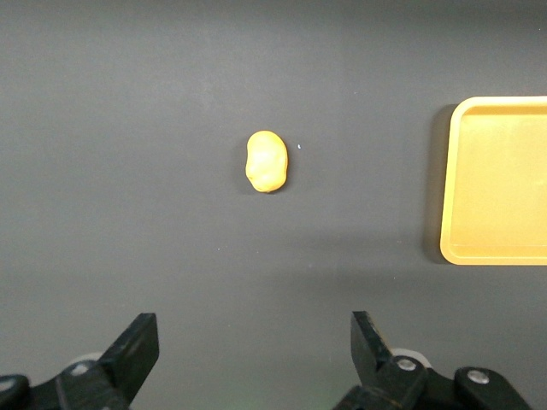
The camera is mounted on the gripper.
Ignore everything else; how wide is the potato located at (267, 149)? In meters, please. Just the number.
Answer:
0.062
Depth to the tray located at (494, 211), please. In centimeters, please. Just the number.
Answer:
54.4
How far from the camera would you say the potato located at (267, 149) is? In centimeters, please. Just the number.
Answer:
50.1
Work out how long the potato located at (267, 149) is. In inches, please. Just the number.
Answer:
3.7
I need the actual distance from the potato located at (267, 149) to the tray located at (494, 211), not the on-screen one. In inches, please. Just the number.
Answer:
15.3
